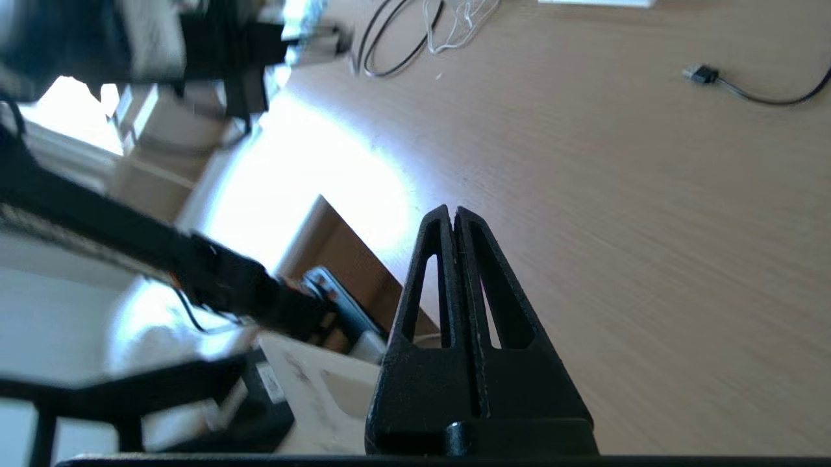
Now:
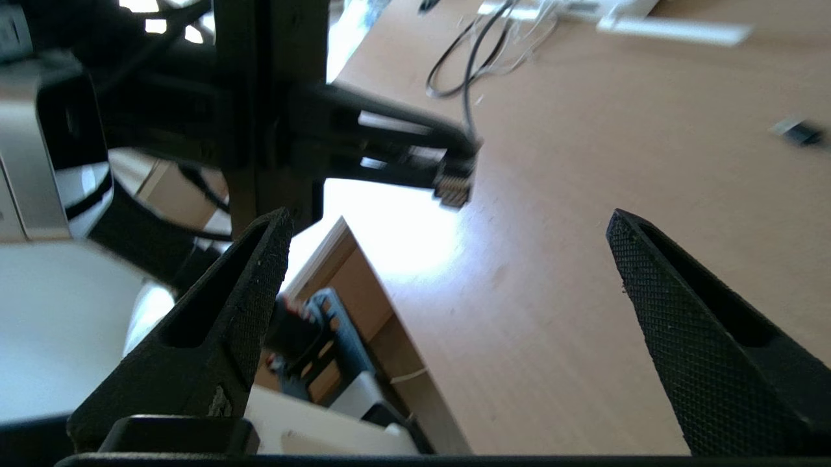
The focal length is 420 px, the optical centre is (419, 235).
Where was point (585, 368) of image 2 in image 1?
[558, 286]
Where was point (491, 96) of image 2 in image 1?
[449, 71]
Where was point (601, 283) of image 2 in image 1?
[563, 217]
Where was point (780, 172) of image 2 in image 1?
[690, 107]
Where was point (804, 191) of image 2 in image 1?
[707, 120]
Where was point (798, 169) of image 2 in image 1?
[702, 104]
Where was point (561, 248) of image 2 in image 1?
[528, 194]
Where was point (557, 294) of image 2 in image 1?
[529, 231]
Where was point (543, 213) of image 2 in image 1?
[509, 167]
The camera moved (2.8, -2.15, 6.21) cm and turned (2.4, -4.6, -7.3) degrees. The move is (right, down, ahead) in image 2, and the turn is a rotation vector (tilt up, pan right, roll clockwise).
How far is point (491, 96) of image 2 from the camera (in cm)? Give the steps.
Same point in image 1: (449, 71)
Lens distortion: small
Without the rotation = (449, 71) rotated by (-2.4, 4.6, 7.3) degrees = (502, 96)
Shift in x = 502 - 491 = 11 px
Pixels from centre = 502 - 419 = 83 px
Depth = (focal length * move right - pixels from centre * move ahead) / shift = (420 * 2.8 - 83 * 6.21) / 11 = (1176 - 515.43) / 11 = 660.57 / 11 = 60.1 cm
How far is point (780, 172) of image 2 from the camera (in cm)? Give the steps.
Same point in image 1: (690, 107)
Lens distortion: small
Without the rotation = (690, 107) rotated by (-2.4, 4.6, 7.3) degrees = (751, 158)
Shift in x = 751 - 780 = -29 px
Pixels from centre = 751 - 419 = 332 px
Depth = (focal length * move right - pixels from centre * move ahead) / shift = (420 * 2.8 - 332 * 6.21) / (-29) = (1176 - 2061.72) / (-29) = -885.72 / (-29) = 30.5 cm
